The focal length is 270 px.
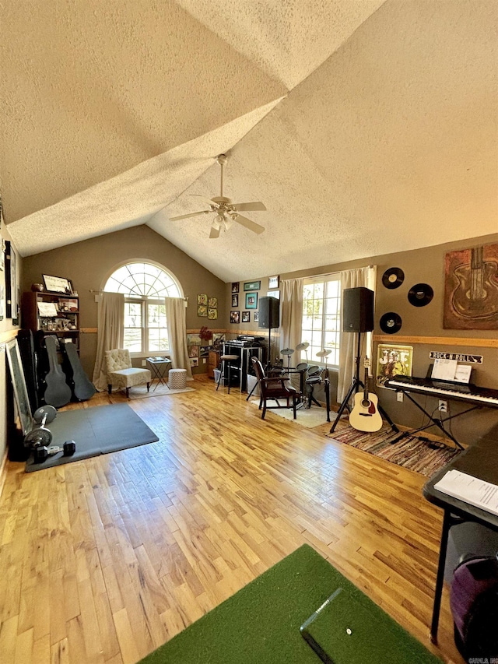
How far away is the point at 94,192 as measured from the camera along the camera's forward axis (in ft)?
8.02

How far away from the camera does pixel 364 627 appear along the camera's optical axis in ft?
3.96

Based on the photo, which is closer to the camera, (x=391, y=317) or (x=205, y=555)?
(x=205, y=555)

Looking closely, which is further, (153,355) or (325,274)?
(153,355)

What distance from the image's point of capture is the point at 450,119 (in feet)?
6.40

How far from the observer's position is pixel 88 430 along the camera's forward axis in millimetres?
3332

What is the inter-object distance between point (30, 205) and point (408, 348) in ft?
14.3

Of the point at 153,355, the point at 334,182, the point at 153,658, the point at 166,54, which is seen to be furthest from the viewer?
the point at 153,355

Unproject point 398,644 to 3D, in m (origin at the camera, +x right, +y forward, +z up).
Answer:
(0.64, 1.15, -1.34)

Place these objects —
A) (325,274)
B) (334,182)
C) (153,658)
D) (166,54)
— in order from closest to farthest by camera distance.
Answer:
(153,658) < (166,54) < (334,182) < (325,274)

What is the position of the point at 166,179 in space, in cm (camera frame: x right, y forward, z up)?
(-91, 298, 170)

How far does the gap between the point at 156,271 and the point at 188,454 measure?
4430 mm

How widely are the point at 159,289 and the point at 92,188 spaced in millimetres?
3821

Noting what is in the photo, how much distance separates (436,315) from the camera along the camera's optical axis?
325 cm

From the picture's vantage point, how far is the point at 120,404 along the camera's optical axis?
440 cm

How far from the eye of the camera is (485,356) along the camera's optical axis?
2875 millimetres

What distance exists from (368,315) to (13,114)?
11.5 feet

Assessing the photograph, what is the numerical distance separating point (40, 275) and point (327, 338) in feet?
16.8

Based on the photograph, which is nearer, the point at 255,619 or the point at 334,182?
the point at 255,619

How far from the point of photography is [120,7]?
4.04ft

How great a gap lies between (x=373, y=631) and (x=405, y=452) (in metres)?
2.03

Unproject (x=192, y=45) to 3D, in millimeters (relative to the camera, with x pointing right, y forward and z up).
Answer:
(-311, 1476, 1578)

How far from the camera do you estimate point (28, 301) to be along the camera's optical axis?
14.0ft
